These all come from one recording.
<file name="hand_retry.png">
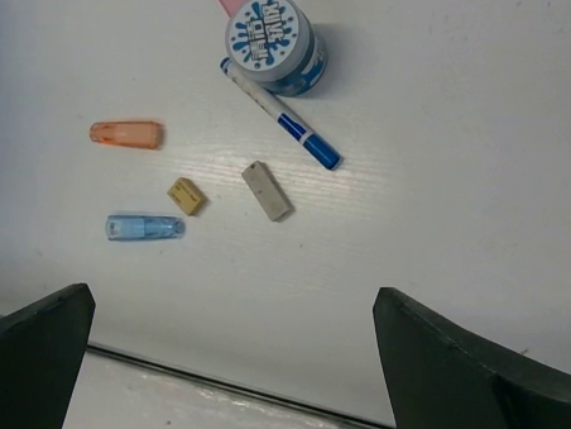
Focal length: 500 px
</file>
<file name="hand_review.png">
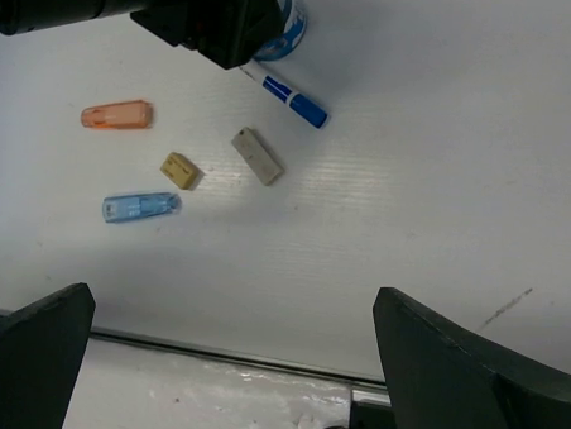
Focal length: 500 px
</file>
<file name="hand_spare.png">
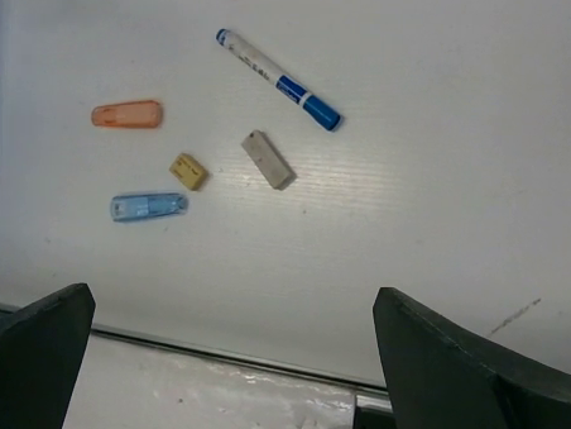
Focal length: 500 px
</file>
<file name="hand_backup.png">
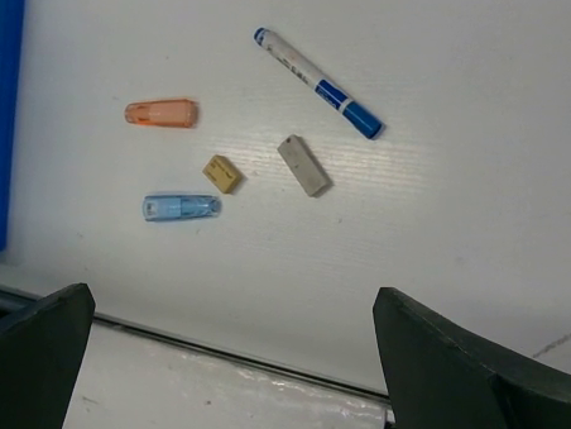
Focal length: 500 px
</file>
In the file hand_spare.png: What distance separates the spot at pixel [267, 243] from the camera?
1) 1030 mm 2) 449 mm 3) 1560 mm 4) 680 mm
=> 2)
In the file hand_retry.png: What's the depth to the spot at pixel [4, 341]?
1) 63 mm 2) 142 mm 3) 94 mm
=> 3)
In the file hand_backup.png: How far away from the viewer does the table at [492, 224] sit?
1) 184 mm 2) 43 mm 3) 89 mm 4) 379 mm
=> 4)
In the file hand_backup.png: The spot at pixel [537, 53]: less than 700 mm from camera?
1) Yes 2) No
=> 1)
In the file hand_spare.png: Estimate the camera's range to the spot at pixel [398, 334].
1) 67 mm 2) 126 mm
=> 2)
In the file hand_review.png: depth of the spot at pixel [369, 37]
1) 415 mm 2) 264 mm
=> 1)
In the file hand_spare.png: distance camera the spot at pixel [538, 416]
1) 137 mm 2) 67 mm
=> 2)
